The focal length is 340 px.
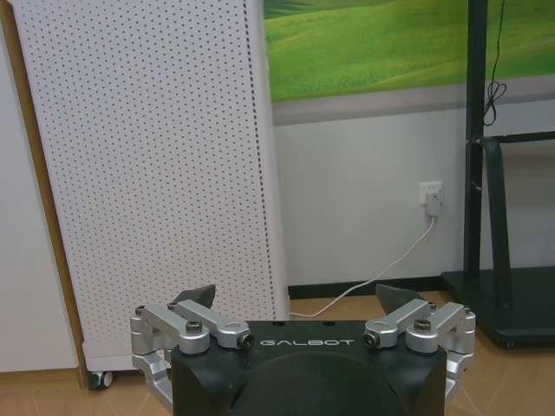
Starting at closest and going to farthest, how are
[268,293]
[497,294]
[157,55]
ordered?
1. [157,55]
2. [268,293]
3. [497,294]

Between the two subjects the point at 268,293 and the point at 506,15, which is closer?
the point at 268,293

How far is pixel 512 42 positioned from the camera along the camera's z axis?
115.7 centimetres

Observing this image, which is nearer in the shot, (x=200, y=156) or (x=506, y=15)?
(x=200, y=156)

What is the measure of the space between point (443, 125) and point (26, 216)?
131.1cm

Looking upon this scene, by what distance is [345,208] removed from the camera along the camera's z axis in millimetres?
1298

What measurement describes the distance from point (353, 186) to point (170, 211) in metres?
0.714

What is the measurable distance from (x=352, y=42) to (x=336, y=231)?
2.236 ft

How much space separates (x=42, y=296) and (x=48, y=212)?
224 millimetres

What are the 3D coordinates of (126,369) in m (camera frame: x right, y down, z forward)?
(-0.409, 0.416, 0.905)

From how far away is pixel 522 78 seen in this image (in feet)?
3.866

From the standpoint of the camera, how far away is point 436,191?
125.7 cm

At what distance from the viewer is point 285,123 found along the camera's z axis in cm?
124.1

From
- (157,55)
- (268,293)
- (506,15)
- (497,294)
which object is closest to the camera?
(157,55)

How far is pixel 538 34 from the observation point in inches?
45.19

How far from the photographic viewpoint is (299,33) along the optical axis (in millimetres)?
1177

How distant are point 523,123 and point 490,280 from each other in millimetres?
572

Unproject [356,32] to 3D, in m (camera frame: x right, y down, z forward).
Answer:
(0.266, -0.625, 1.169)

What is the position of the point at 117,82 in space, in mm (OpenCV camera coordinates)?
(-365, -296, 764)

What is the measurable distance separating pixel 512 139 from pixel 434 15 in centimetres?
52.0

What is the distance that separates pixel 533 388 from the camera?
2.650 feet

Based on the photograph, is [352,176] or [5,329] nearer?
[5,329]

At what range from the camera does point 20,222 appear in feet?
2.731
